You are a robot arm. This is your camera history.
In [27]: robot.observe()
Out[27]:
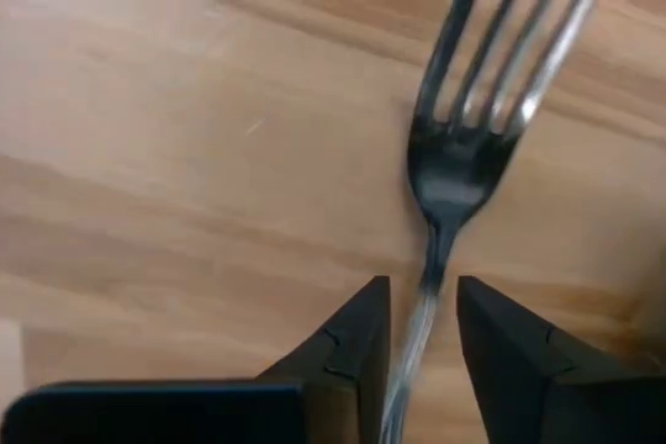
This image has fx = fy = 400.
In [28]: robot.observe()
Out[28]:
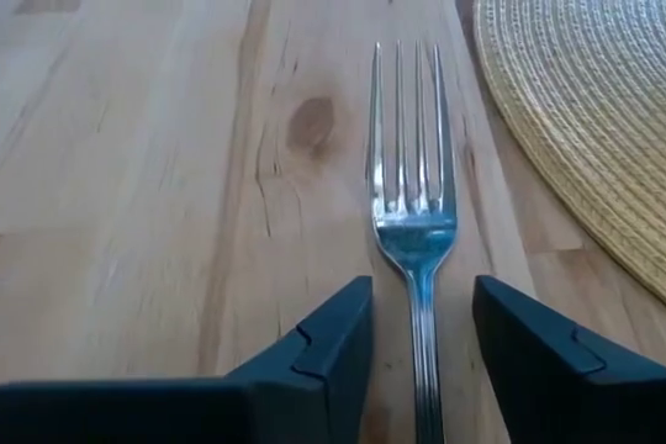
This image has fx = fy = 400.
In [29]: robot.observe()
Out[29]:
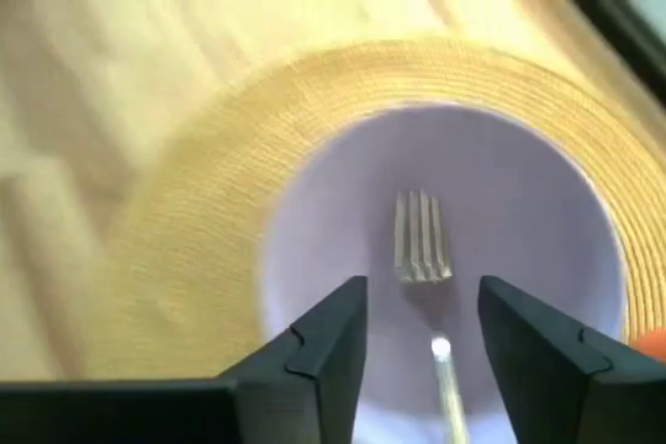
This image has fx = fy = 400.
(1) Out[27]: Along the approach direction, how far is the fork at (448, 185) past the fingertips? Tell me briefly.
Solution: It's 0.006 meters.
